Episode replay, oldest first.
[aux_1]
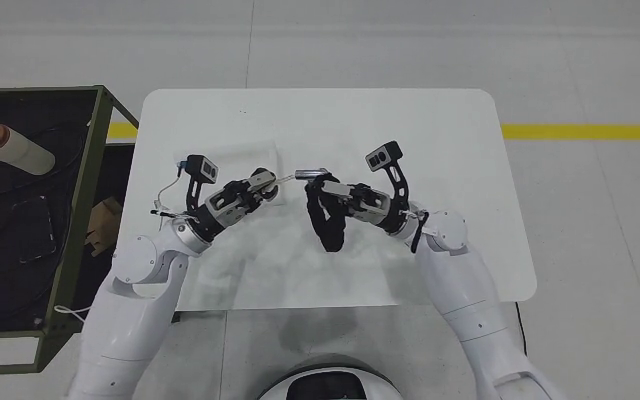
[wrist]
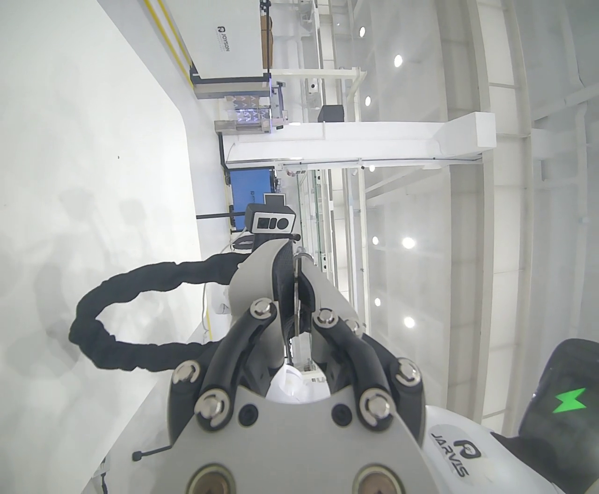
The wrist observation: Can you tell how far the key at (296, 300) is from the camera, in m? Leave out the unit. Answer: 0.1
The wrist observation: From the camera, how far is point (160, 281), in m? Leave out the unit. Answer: 0.2
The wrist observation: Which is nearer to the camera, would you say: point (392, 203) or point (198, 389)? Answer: point (198, 389)
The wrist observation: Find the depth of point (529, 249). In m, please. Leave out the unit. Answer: 3.6
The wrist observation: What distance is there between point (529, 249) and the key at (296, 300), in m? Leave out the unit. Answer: 5.3
